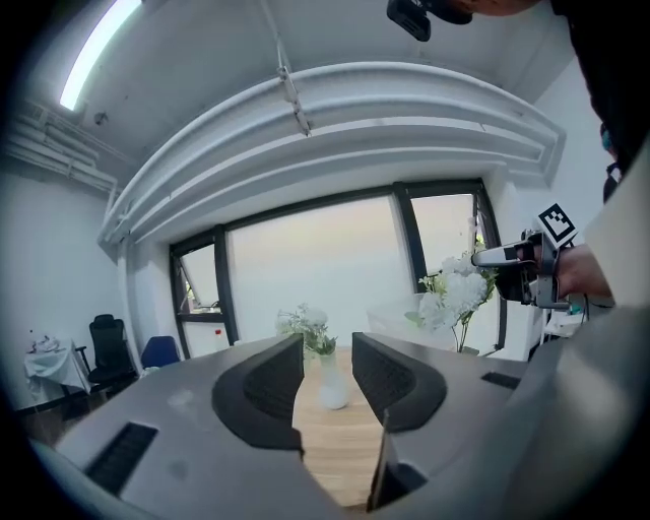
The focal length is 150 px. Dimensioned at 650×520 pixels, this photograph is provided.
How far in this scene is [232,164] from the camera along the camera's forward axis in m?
0.848

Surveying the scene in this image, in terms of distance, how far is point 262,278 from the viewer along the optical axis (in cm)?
124.1

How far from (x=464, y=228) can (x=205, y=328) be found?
108.74 inches

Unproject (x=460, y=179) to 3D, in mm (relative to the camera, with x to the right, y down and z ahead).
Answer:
(1163, -698, 988)

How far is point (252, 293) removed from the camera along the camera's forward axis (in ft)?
4.089

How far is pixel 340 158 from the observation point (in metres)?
0.875

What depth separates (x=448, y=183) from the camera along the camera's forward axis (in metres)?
1.003

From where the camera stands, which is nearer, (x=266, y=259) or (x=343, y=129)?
(x=343, y=129)

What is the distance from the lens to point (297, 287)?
1.190 metres

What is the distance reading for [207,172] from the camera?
0.837m

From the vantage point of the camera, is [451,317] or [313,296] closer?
[451,317]

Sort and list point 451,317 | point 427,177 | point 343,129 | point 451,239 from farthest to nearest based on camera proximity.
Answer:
point 451,239
point 427,177
point 343,129
point 451,317

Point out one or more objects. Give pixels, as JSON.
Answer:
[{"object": "vase", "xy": [332, 388]}]

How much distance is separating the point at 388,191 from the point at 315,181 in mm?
580

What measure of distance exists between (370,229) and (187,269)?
2.018m

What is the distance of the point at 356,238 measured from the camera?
1.158 metres

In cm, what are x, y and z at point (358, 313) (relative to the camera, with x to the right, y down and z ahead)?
(23.8, 40.8, 111.0)

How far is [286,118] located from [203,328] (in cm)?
196.5
